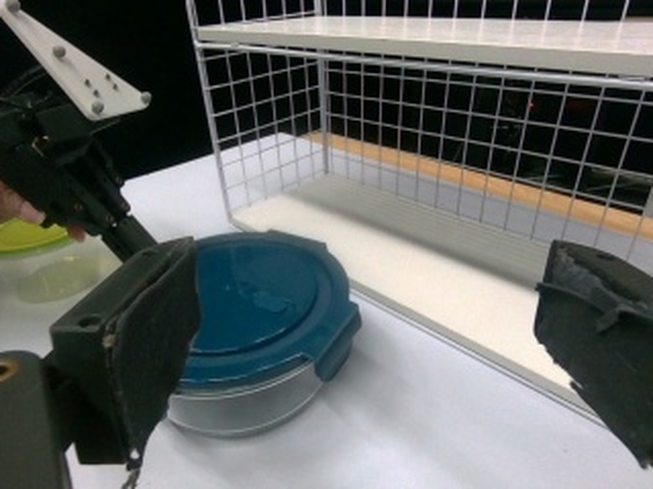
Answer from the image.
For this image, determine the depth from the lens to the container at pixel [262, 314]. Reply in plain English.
About 25.1 cm.
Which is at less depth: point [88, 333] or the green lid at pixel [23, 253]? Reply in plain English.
Point [88, 333] is the nearer one.
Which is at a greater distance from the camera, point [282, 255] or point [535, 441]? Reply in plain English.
Point [282, 255].
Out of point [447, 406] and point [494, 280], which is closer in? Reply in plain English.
Point [447, 406], it seems.
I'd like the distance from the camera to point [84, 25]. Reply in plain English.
It's about 100.4 cm away.
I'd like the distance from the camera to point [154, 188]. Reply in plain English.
58.8 cm from the camera.
